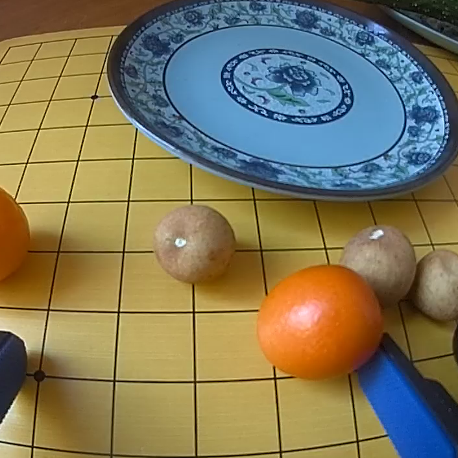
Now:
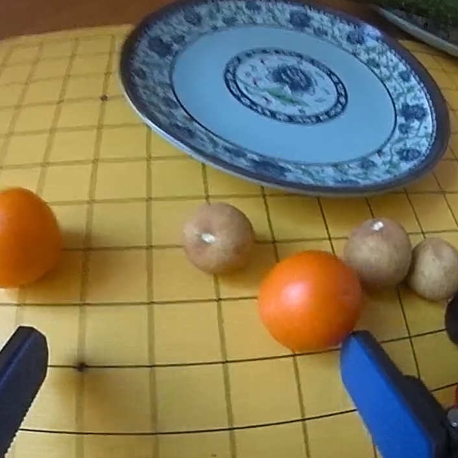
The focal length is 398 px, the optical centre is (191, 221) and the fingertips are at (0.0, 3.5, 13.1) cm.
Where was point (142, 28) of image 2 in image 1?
[138, 26]
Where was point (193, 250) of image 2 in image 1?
[165, 255]
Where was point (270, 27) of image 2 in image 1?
[274, 27]
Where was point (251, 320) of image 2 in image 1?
[227, 336]
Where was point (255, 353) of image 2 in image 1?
[229, 373]
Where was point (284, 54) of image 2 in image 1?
[287, 54]
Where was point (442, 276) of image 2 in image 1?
[451, 292]
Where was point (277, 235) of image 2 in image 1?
[265, 242]
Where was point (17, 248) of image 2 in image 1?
out of view
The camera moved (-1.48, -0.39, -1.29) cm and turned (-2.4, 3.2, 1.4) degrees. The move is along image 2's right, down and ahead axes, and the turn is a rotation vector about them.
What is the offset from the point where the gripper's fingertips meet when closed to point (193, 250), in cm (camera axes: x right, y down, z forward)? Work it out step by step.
Match in image 1: (165, 255)
Lens distortion: small
Corrected for the turn = (165, 255) rotated by (2.4, -3.2, -1.4) degrees = (143, 239)
Shift in x = 143 - 193 = -50 px
Pixels from centre = 143 - 191 = -48 px
Depth = (focal length * move right - pixels from centre * move ahead) / shift = (398 * (-1.48) - (-48) * (-1.29)) / (-50) = (-589.04 - 61.92) / (-50) = -650.96 / (-50) = 13.0 cm
Right of the camera = (x - centre x) * depth / focal length = (193 - 191) * 13.0 / 398 = 0.1 cm
Down from the camera = (y - centre y) * depth / focal length = (250 - 221) * 13.0 / 398 = 0.9 cm
From the fingertips = (right, down, depth) - fingertips = (0.1, 0.9, 13.0) - (0.0, 3.5, 13.1) = (0.1, -2.6, -0.1) cm
If I closed now, would that point be between the fingertips? no
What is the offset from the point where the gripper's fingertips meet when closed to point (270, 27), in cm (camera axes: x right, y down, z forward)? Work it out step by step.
Match in image 1: (274, 27)
Lens distortion: large, but it mostly cancels out here
Corrected for the turn = (274, 27) rotated by (2.4, -3.2, -1.4) degrees = (248, 6)
Shift in x = 248 - 270 = -22 px
Pixels from centre = 248 - 191 = 57 px
Depth = (focal length * move right - pixels from centre * move ahead) / shift = (398 * (-1.48) - 57 * (-1.29)) / (-22) = (-589.04 - (-73.53)) / (-22) = -515.51 / (-22) = 23.4 cm
Right of the camera: about 5.2 cm
Down from the camera: about -12.6 cm
From the fingertips = (right, down, depth) - fingertips = (5.2, -12.6, 23.4) - (0.0, 3.5, 13.1) = (5.2, -16.1, 10.3) cm
If I closed now, would that point be between the fingertips? no
